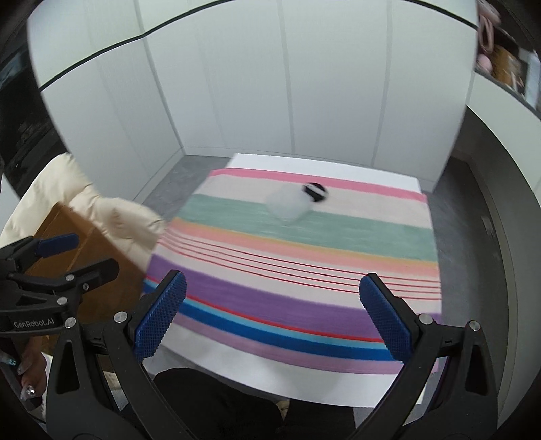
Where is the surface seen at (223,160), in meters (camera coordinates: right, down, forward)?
(-0.336, -0.368, 1.398)

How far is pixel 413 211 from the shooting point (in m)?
0.411

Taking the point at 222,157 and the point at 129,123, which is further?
the point at 222,157

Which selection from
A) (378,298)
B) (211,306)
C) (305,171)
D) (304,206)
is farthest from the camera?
(305,171)

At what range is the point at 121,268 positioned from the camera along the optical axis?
0.315 meters

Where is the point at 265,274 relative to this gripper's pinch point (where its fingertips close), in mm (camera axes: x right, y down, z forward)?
(-11, 73, 238)

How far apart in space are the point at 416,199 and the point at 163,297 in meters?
0.546

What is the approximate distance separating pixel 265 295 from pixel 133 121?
129.4 cm

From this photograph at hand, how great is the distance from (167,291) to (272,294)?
27.8 cm

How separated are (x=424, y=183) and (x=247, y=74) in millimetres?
1174

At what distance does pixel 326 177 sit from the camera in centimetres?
51.1

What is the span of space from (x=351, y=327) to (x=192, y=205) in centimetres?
44.0

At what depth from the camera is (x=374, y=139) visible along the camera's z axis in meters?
0.946

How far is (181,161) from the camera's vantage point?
148.8 cm

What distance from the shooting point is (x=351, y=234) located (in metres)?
0.399

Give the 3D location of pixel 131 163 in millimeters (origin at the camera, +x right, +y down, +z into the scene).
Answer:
(-890, -317, 1085)

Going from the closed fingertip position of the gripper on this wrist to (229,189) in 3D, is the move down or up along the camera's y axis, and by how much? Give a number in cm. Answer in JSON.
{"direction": "up", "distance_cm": 10.0}

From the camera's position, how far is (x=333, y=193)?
475mm

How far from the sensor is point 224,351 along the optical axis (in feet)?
0.922

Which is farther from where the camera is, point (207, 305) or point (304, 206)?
point (304, 206)

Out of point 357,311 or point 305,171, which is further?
point 305,171

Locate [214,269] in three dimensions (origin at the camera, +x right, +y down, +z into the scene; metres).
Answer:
(-0.110, 0.106, 0.382)

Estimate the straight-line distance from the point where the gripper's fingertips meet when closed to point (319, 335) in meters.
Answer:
0.233

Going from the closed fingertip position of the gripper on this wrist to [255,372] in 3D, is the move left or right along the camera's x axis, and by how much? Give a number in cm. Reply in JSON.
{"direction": "left", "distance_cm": 2.7}

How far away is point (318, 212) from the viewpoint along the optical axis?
44.4 cm

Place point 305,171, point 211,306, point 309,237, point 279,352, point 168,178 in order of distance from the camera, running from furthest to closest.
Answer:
1. point 168,178
2. point 305,171
3. point 309,237
4. point 211,306
5. point 279,352

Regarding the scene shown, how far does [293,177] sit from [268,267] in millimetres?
251
